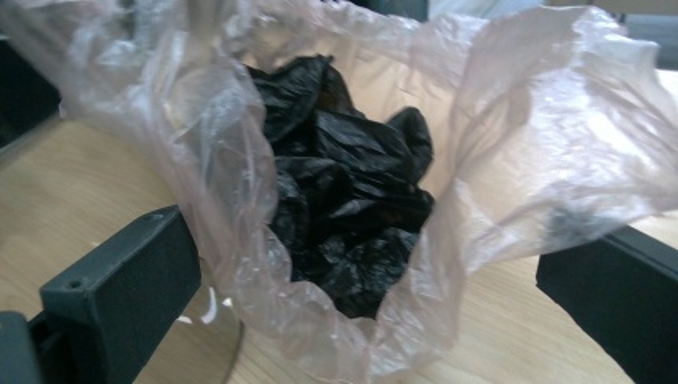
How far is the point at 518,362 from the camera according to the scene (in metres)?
0.17

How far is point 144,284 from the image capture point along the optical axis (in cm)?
6.6

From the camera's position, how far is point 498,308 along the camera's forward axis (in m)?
0.19

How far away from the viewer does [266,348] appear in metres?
0.20

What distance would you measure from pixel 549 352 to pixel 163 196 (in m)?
0.31

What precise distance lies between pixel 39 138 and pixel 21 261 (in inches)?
9.01

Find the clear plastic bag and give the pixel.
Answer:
(448,199)

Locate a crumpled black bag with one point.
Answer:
[352, 199]

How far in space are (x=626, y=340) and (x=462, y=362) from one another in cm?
12.5

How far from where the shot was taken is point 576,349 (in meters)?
0.17

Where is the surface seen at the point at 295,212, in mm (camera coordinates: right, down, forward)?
(-21, 10, 167)

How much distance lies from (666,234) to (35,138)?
62.7 centimetres

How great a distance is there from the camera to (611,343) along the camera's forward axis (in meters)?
0.07

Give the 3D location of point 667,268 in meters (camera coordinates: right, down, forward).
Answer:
(0.058, 0.013, 0.061)

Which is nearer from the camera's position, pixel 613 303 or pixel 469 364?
pixel 613 303

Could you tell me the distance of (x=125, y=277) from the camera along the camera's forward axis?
0.201 ft

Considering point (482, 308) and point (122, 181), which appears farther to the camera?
point (122, 181)

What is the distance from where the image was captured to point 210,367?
19.3 centimetres

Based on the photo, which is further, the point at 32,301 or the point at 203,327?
the point at 32,301
